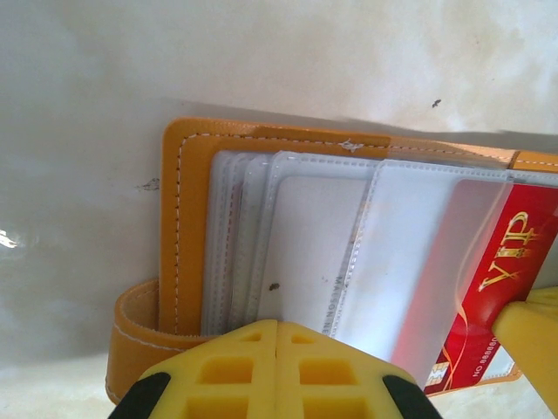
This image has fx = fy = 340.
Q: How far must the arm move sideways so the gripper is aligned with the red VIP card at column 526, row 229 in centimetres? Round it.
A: 8 right
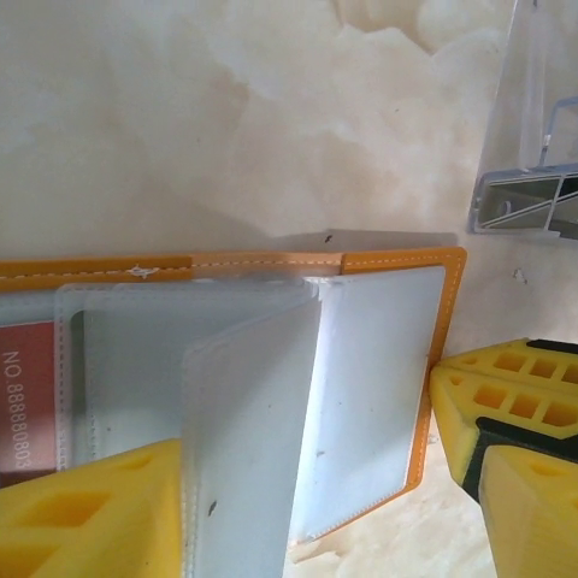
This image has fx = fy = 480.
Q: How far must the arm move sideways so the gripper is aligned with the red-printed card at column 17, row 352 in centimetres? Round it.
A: 7 left
